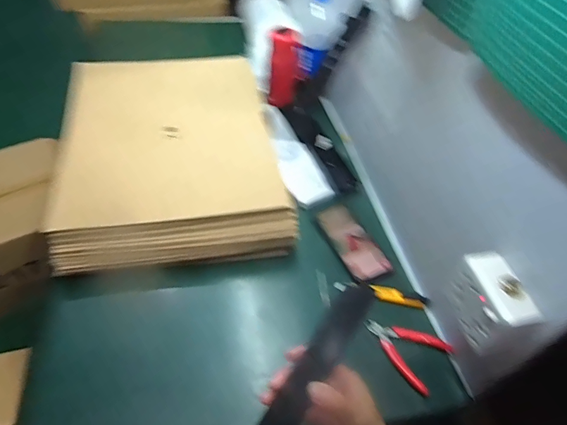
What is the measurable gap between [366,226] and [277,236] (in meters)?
0.185

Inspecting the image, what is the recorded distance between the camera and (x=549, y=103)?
1.221 ft

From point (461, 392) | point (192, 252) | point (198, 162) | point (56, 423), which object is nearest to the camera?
point (56, 423)

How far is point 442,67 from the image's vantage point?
1.830 ft

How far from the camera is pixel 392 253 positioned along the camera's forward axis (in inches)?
29.00

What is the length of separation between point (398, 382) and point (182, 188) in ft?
1.543

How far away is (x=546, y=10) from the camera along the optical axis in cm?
37.3

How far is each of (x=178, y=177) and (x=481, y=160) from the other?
0.492 meters

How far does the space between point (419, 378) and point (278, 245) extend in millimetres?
288

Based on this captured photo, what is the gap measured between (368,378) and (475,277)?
234mm

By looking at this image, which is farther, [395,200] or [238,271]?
[395,200]

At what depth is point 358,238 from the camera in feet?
2.427

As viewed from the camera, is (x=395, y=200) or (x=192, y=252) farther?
(x=395, y=200)

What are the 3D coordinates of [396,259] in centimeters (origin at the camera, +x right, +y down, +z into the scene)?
(19.9, 8.4, 72.8)

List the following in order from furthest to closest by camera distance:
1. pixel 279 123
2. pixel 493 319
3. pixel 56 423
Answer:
pixel 279 123 > pixel 56 423 > pixel 493 319

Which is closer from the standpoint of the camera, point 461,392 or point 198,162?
point 461,392

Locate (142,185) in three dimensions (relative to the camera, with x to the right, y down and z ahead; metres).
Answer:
(-0.257, -0.050, 0.738)

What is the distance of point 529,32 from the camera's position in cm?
39.1

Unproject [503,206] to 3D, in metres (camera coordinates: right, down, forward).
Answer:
(0.262, -0.007, 0.494)

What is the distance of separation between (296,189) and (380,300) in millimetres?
266

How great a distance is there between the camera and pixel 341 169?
0.840 m

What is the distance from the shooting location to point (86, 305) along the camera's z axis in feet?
1.966

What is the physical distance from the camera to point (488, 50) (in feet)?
1.449
